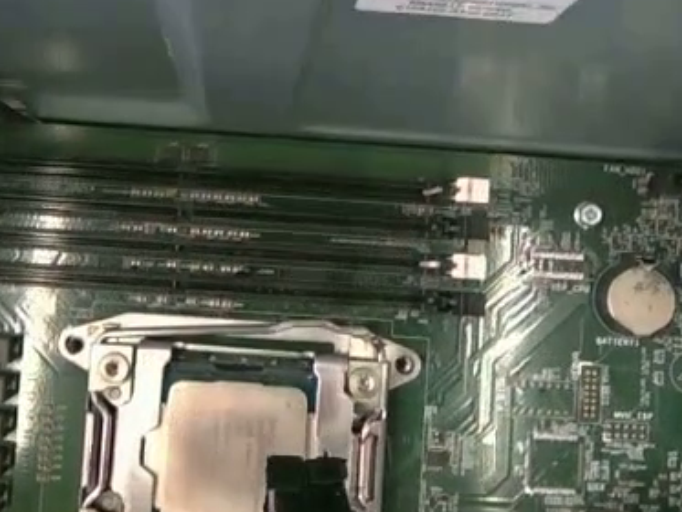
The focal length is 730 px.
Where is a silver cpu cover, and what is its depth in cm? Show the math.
Pixel: (180, 441)
Edges: (87, 438), (383, 451)
Span in the image = sqrt((383 - 87)^2 + (451 - 438)^2) = 296 px
Physical span ≈ 8.2 cm
Distance = focal length * physical span / span in the image = 730 * 8.2 / 296 = 20.2 cm
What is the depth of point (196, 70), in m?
0.15
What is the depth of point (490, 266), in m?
0.21
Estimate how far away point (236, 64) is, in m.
0.14
